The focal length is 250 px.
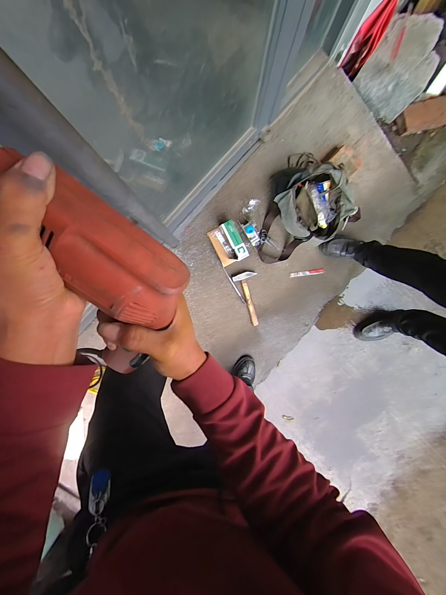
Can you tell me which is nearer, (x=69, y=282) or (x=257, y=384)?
(x=69, y=282)

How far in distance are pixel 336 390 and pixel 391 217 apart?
2.474 feet

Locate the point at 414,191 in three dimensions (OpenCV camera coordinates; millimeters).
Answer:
(684, -379, 880)

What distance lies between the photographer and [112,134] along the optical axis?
0.974 m

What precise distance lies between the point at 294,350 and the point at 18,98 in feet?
3.869

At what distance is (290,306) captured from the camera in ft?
3.693

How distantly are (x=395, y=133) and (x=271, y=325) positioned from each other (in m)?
0.867

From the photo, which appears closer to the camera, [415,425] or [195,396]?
[195,396]

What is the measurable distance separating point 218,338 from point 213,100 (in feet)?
2.743

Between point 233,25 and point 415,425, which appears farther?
point 415,425

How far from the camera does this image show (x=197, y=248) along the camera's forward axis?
1.022 m

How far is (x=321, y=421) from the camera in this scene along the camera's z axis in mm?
1120

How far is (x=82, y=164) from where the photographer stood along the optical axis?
0.287 metres

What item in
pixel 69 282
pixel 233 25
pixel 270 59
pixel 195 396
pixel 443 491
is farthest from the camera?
pixel 443 491

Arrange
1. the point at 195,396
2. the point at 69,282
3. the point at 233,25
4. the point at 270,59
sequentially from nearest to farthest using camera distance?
the point at 69,282
the point at 195,396
the point at 270,59
the point at 233,25

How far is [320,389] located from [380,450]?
0.329m

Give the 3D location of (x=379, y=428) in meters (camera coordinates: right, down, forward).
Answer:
(0.662, 0.554, 1.043)

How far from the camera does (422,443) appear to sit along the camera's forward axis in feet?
3.226

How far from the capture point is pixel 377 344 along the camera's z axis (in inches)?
40.96

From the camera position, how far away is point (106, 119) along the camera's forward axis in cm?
94.9

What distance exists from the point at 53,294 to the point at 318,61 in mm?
1080

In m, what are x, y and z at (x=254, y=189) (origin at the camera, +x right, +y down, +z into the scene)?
(0.124, -0.427, 0.972)

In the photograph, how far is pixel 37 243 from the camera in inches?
6.36
